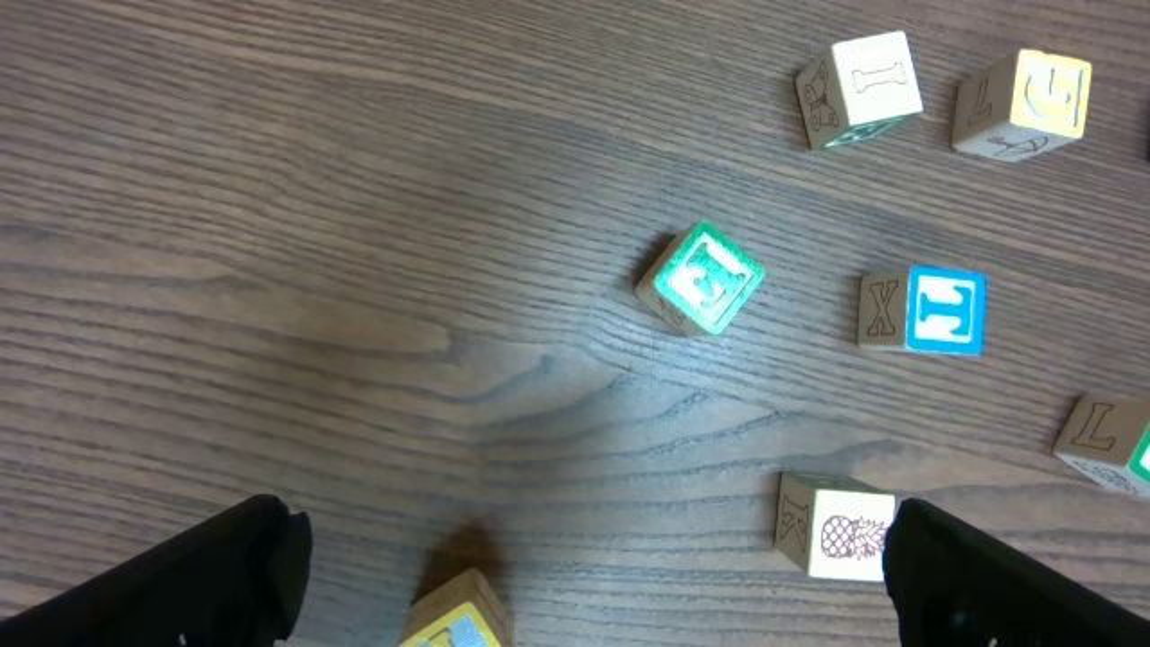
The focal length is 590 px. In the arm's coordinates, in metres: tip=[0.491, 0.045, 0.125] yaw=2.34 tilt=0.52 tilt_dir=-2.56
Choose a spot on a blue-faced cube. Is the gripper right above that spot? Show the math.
Blue-faced cube: pixel (920, 302)
Spot straight below the gripper: (537, 432)
Error right in the picture ≈ 0.136 m
Error up in the picture ≈ 0.049 m
Picture right, in the arm's axes = (cos(yaw), sin(yaw)) = (cos(2.34), sin(2.34)) = (-0.696, 0.718)
Picture up, in the arm's axes = (-sin(yaw), cos(yaw)) = (-0.718, -0.696)
Move = error right · picture right + error up · picture up = 0.136 · (-0.696, 0.718) + 0.049 · (-0.718, -0.696) = (-0.130, 0.064) m
Goal = tip + move = (0.491, 0.045) + (-0.130, 0.064) = (0.361, 0.109) m
Length of the move = √((-0.130)² + 0.064²) = 0.145 m
Lined up (within 0.02 m)? 0.145 ≥ 0.02, so no
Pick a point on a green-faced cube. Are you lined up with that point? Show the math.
Green-faced cube: pixel (701, 281)
Spot straight below the gripper: (537, 432)
Error right in the picture ≈ 0.055 m
Error up in the picture ≈ 0.055 m
Picture right, in the arm's axes = (cos(yaw), sin(yaw)) = (cos(2.34), sin(2.34)) = (-0.696, 0.718)
Picture up, in the arm's axes = (-sin(yaw), cos(yaw)) = (-0.718, -0.696)
Move = error right · picture right + error up · picture up = 0.055 · (-0.696, 0.718) + 0.055 · (-0.718, -0.696) = (-0.078, 0.001) m
Goal = tip + move = (0.491, 0.045) + (-0.078, 0.001) = (0.413, 0.046) m
Length of the move = √((-0.078)² + 0.001²) = 0.078 m
Lined up (within 0.02 m)? 0.078 ≥ 0.02, so no
